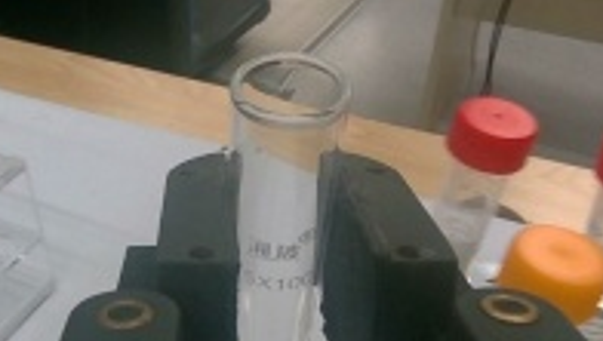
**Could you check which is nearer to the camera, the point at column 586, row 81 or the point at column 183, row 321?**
The point at column 183, row 321.

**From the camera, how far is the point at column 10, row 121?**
41.3 centimetres.

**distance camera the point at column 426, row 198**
40.5 centimetres.

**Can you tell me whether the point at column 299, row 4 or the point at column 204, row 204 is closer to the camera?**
The point at column 204, row 204.

